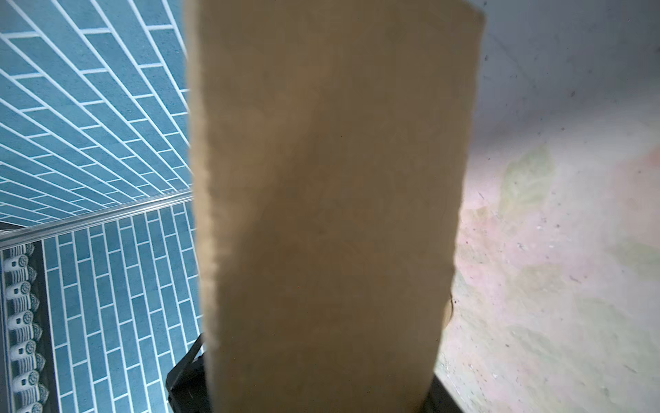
I need the actual distance from point column 579, row 45 to point column 602, row 47, not the on-screen one. Answer in millimeters. 9 mm.
Find the depth of point column 166, row 321. Answer in millimeters. 749 mm.
400 mm: is point column 100, row 295 farther than that from the camera? Yes or no? Yes.
What is the distance between point column 166, row 321 and point column 473, row 332, measured point to point? Answer in millimeters. 880 mm.
Distance of point column 579, row 45 from the lens? Answer in millimeters. 115 mm.
how much further is point column 602, row 47 than point column 298, row 394 from the cam
Answer in millimeters. 45 mm.
Determine whether point column 117, row 61 or point column 473, row 332 is closer to the camera. Point column 473, row 332.
